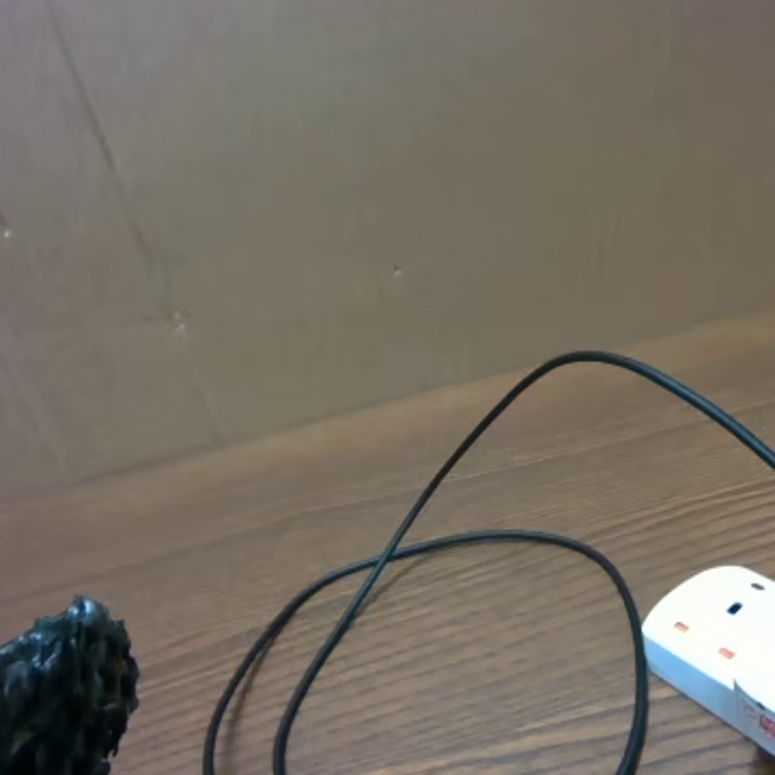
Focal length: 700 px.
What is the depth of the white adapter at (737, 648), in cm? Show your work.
True size: about 6.9 cm
Edges: (729, 725), (747, 568)
Apparent size = sqrt((747 - 729)^2 + (725 - 568)^2) = 158 px
Depth = focal length * true size / apparent size = 700 * 6.9 / 158 = 30.6 cm
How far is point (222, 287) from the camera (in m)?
0.58
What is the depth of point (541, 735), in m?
0.29
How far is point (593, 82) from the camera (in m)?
0.56
